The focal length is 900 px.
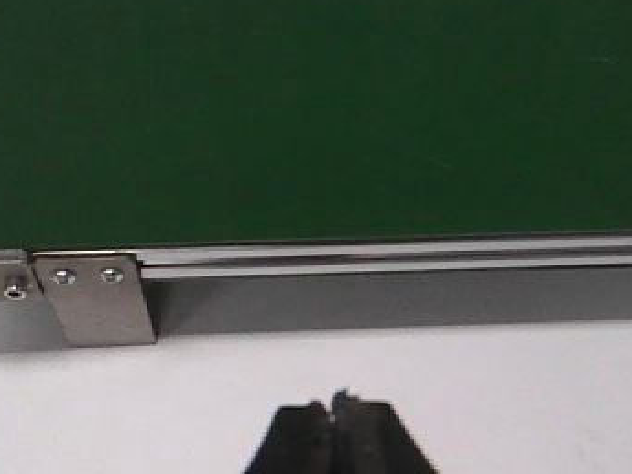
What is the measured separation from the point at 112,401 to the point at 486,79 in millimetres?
193

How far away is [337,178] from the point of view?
0.33 m

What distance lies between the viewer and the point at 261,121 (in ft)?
1.11

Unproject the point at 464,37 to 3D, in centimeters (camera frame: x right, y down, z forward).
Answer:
(6.0, -8.0, 36.5)

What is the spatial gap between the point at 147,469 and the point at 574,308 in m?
0.19

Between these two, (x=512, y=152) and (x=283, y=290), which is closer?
(x=512, y=152)

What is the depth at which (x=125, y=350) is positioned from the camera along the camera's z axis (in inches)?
14.35

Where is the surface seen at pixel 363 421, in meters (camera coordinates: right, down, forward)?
(0.006, 0.021, 0.104)

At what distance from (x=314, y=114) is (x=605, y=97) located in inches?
4.45

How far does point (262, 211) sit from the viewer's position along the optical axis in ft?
1.04

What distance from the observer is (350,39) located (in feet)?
1.19

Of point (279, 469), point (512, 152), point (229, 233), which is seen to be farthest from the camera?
point (512, 152)

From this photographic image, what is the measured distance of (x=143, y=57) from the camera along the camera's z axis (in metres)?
0.35

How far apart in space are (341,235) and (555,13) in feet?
0.46

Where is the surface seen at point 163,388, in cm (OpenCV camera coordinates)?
(-6.0, 6.0, 35.7)

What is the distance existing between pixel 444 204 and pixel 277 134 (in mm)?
67

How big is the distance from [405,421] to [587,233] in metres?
0.10

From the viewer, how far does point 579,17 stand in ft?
1.22

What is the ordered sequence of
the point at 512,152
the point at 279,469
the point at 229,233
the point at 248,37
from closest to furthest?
the point at 279,469
the point at 229,233
the point at 512,152
the point at 248,37

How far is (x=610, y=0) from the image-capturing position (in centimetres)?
37.8

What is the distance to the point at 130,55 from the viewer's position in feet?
1.16

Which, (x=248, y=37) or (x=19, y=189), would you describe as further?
(x=248, y=37)

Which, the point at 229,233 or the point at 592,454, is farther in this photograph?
the point at 592,454
